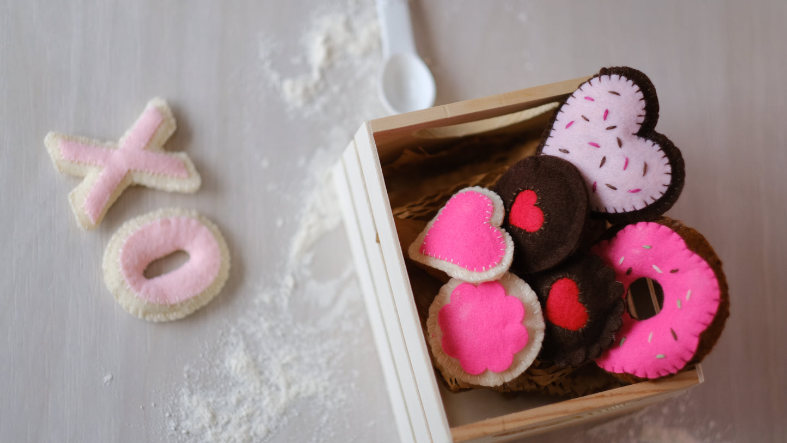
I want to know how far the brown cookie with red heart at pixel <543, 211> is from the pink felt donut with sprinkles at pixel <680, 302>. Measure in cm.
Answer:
8.0
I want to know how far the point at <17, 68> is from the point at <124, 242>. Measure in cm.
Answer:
14.7
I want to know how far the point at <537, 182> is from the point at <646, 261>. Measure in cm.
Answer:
6.9
